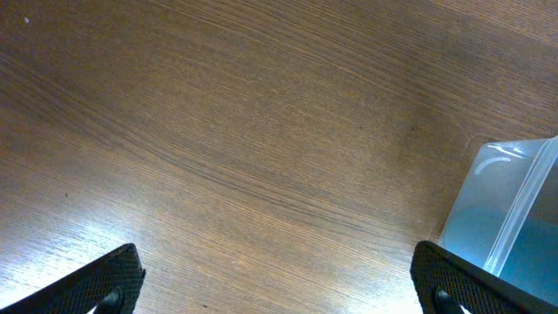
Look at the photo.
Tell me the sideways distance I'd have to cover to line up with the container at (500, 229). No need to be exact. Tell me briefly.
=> Just about 167 mm right.
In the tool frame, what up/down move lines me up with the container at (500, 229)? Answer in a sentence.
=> The gripper should go 69 mm down.
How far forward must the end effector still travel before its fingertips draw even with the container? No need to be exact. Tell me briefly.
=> 95 mm.
